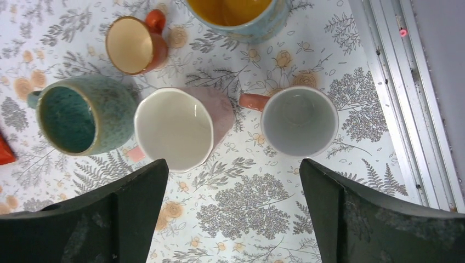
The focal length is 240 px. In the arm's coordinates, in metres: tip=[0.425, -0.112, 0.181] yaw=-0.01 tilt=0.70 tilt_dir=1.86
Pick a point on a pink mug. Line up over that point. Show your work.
Pink mug: at (174, 129)
Spot straight below the gripper: (266, 121)
Error right in the image ≈ -0.095 m
Error up in the image ≈ 0.000 m
Image right, in the arm's axes = (cos(yaw), sin(yaw)) = (cos(-0.01), sin(-0.01)) = (1.000, -0.010)
Image up, in the arm's axes = (-sin(yaw), cos(yaw)) = (0.010, 1.000)
Move = error right · image right + error up · image up = -0.095 · (1.000, -0.010) + 0.000 · (0.010, 1.000) = (-0.095, 0.001) m
Goal = tip + move = (0.425, -0.112) + (-0.095, 0.001) = (0.330, -0.111) m
Length of the move = √((-0.095)² + 0.001²) = 0.095 m
Lined up already (within 0.02 m)? 0.095 ≥ 0.02, so no
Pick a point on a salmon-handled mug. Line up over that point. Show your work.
Salmon-handled mug: at (299, 121)
Spot straight below the gripper: (266, 121)
Error right in the image ≈ 0.041 m
Error up in the image ≈ 0.003 m
Image right, in the arm's axes = (cos(yaw), sin(yaw)) = (cos(-0.01), sin(-0.01)) = (1.000, -0.010)
Image up, in the arm's axes = (-sin(yaw), cos(yaw)) = (0.010, 1.000)
Move = error right · image right + error up · image up = 0.041 · (1.000, -0.010) + 0.003 · (0.010, 1.000) = (0.041, 0.003) m
Goal = tip + move = (0.425, -0.112) + (0.041, 0.003) = (0.466, -0.109) m
Length of the move = √(0.041² + 0.003²) = 0.041 m
Lined up already (within 0.02 m)? 0.041 ≥ 0.02, so no
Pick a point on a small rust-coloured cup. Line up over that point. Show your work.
Small rust-coloured cup: at (132, 45)
Spot straight below the gripper: (266, 121)
Error right in the image ≈ -0.159 m
Error up in the image ≈ 0.096 m
Image right, in the arm's axes = (cos(yaw), sin(yaw)) = (cos(-0.01), sin(-0.01)) = (1.000, -0.010)
Image up, in the arm's axes = (-sin(yaw), cos(yaw)) = (0.010, 1.000)
Move = error right · image right + error up · image up = -0.159 · (1.000, -0.010) + 0.096 · (0.010, 1.000) = (-0.158, 0.098) m
Goal = tip + move = (0.425, -0.112) + (-0.158, 0.098) = (0.267, -0.014) m
Length of the move = √((-0.158)² + 0.098²) = 0.186 m
Lined up already (within 0.02 m)? 0.186 ≥ 0.02, so no
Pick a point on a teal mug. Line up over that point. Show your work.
Teal mug: at (77, 121)
Spot straight below the gripper: (266, 121)
Error right in the image ≈ -0.268 m
Error up in the image ≈ -0.002 m
Image right, in the arm's axes = (cos(yaw), sin(yaw)) = (cos(-0.01), sin(-0.01)) = (1.000, -0.010)
Image up, in the arm's axes = (-sin(yaw), cos(yaw)) = (0.010, 1.000)
Move = error right · image right + error up · image up = -0.268 · (1.000, -0.010) + (-0.002) · (0.010, 1.000) = (-0.268, 0.001) m
Goal = tip + move = (0.425, -0.112) + (-0.268, 0.001) = (0.157, -0.111) m
Length of the move = √((-0.268)² + 0.001²) = 0.268 m
Lined up already (within 0.02 m)? 0.268 ≥ 0.02, so no
